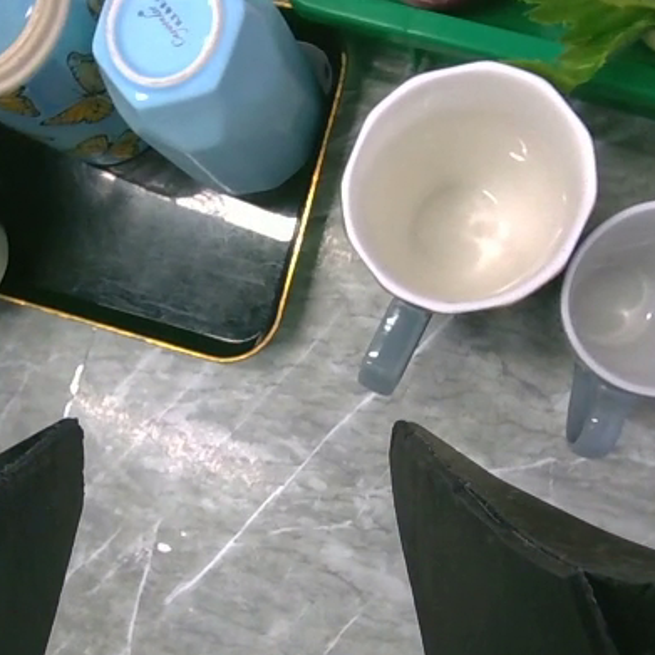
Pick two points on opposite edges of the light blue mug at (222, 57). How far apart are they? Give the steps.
Real size ≈ 7.3 cm
Endpoints: (143, 137), (274, 5)
Apparent size = √((274 - 143)² + (137 - 5)²) = 186 px
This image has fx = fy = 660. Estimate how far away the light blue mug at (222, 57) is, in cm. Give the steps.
Depth = focal length × real size / apparent size = 660 × 7.3 / 186 = 25.9 cm
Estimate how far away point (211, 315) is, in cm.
36.2
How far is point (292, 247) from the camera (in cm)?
34.4
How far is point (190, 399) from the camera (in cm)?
37.0
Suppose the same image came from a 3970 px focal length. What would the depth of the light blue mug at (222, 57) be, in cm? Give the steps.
Depth = focal length × real size / apparent size = 3970 × 7.3 / 186 = 155.8 cm
